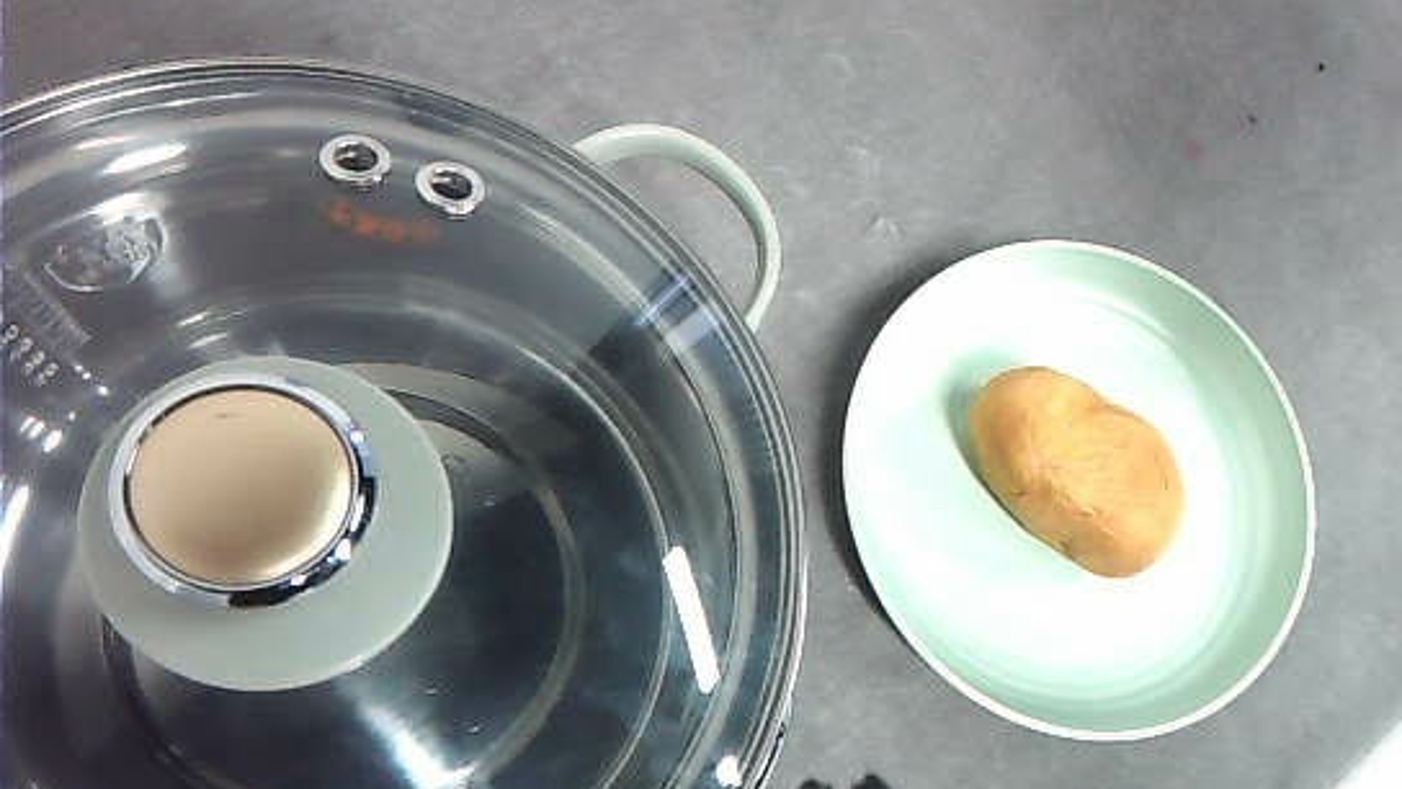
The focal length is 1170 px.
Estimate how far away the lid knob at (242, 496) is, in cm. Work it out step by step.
True span ≈ 3.9 cm
Edge pixels: (242, 388), (242, 586)
Span in pixels = 586 − 388 = 198 px
Depth = focal length × true span / span in pixels = 1170 × 3.9 / 198 = 23.0 cm
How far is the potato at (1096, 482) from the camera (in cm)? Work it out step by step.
True span ≈ 9.2 cm
Edge pixels: (977, 401), (1171, 533)
Span in pixels = √((1171 − 977)² + (533 − 401)²) = 235 px
Depth = focal length × true span / span in pixels = 1170 × 9.2 / 235 = 45.8 cm
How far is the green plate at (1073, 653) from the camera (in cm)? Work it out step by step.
True span ≈ 20.4 cm
Edge pixels: (1018, 246), (1140, 736)
Span in pixels = √((1140 − 1018)² + (736 − 246)²) = 505 px
Depth = focal length × true span / span in pixels = 1170 × 20.4 / 505 = 47.3 cm
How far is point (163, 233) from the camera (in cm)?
31.1
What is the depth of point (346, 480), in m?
0.23
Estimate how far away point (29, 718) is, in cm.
32.9
